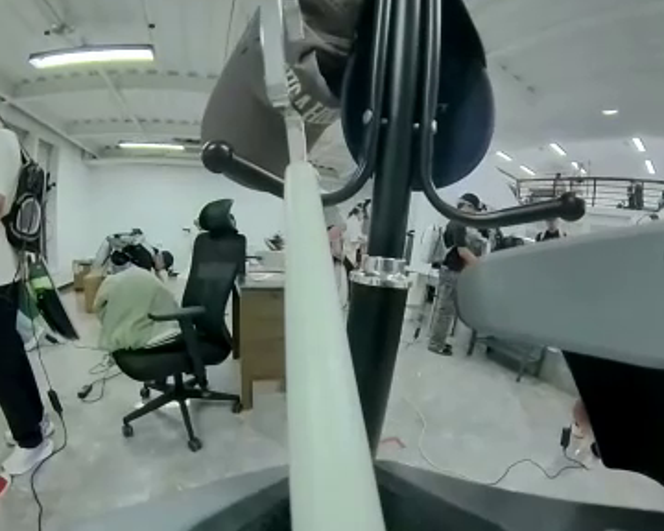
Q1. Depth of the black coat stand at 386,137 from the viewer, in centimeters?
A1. 22.1 centimeters

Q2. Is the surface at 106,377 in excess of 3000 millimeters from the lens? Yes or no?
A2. No

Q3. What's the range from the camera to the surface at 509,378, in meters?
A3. 2.202 meters

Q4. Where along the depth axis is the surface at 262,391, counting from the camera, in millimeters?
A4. 1720 millimeters

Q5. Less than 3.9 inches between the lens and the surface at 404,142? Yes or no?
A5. No

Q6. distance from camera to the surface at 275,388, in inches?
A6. 69.9 inches

